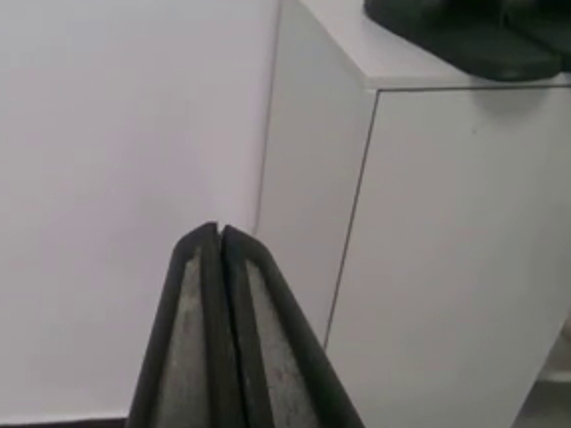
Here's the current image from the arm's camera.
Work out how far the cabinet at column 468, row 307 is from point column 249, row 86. 352 millimetres.
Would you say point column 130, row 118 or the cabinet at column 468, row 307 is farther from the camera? Point column 130, row 118.
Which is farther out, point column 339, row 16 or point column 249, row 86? Point column 249, row 86.
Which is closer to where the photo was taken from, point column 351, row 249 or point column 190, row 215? Point column 351, row 249.
